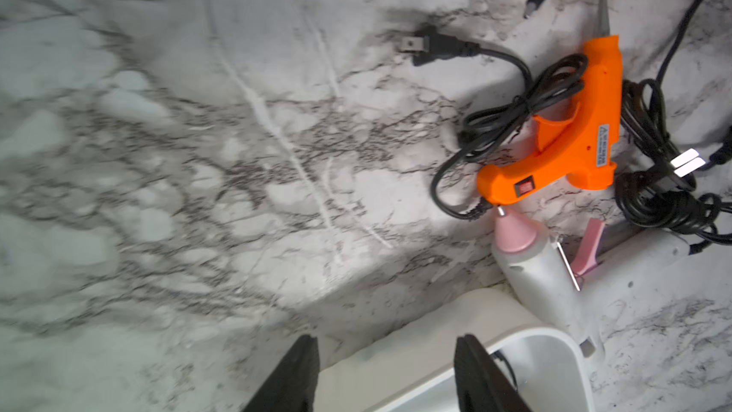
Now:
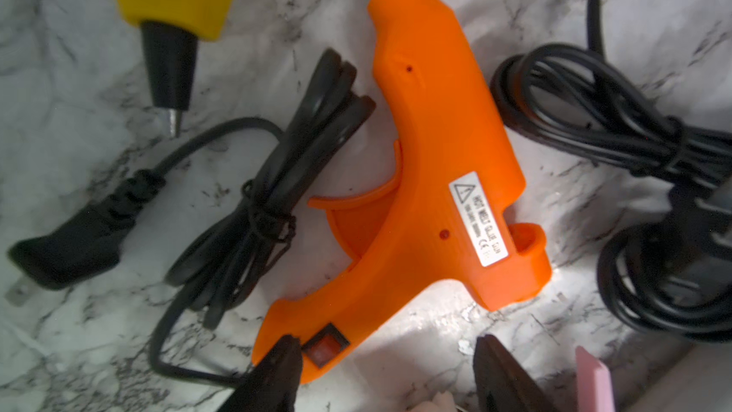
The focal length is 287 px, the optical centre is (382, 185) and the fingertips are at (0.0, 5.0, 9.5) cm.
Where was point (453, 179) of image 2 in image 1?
[601, 124]
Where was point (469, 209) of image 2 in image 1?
[600, 139]
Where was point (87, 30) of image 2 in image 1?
out of view
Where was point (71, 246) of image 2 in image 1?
[436, 47]
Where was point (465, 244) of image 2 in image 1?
[594, 154]
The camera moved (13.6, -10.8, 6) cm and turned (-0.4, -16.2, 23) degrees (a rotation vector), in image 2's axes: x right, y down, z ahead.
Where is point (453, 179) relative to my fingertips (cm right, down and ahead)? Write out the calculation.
Same point in image 1: (601, 124)
Lens distortion: small
With the camera's turn undone = (601, 124) rotated by (0.4, 16.2, -23) degrees = (706, -22)
Disparity in x = 706 − 453 = 253 px
Pixels from centre = 706 − 382 = 324 px
Depth = (focal length × move right − pixels from centre × move ahead) / disparity = (287 × 13.6 − 324 × 6) / 253 = (3903.2 − 1944) / 253 = 1959.2 / 253 = 7.7 cm
Right of the camera = (x − centre x) × depth / focal length = (453 − 382) × 7.7 / 287 = 1.9 cm
Down from the camera = (y − centre y) × depth / focal length = (179 − 185) × 7.7 / 287 = -0.2 cm
Offset = (right, down, depth) − fingertips = (1.9, -0.2, 7.7) − (0.0, 5.0, 9.5) = (1.9, -5.2, -1.8) cm
Between the fingers? no
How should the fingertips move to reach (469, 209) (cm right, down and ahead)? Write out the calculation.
Same point in image 1: (600, 139)
Lens distortion: small
With the camera's turn undone = (600, 139) rotated by (0.4, 16.2, -23) degrees = (713, -4)
Disparity in x = 713 − 469 = 244 px
Pixels from centre = 713 − 382 = 331 px
Depth = (focal length × move right − pixels from centre × move ahead) / disparity = (287 × 13.6 − 331 × 6) / 244 = (3903.2 − 1986) / 244 = 1917.2 / 244 = 7.9 cm
Right of the camera = (x − centre x) × depth / focal length = (469 − 382) × 7.9 / 287 = 2.4 cm
Down from the camera = (y − centre y) × depth / focal length = (209 − 185) × 7.9 / 287 = 0.7 cm
Offset = (right, down, depth) − fingertips = (2.4, 0.7, 7.9) − (0.0, 5.0, 9.5) = (2.4, -4.3, -1.6) cm
Between the fingers? no
